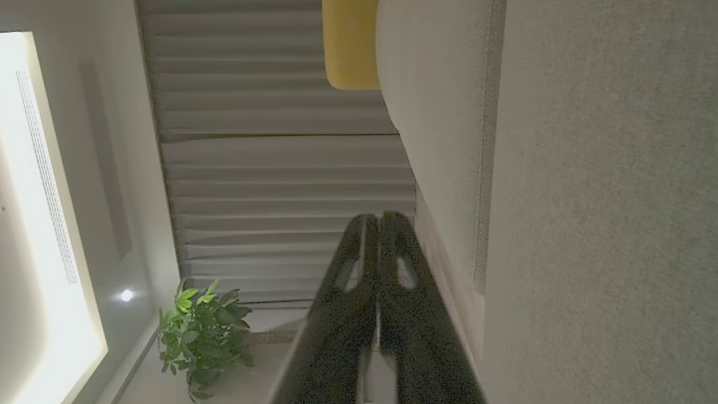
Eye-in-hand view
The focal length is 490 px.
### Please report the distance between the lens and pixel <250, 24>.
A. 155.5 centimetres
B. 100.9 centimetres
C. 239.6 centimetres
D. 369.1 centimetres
D

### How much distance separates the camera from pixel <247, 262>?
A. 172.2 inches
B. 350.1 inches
A

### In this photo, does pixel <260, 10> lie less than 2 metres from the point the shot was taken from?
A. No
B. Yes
A

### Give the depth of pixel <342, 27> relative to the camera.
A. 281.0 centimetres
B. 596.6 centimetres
A

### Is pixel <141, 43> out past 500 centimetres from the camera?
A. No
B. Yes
A

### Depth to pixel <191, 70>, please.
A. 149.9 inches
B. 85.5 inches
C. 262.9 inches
A

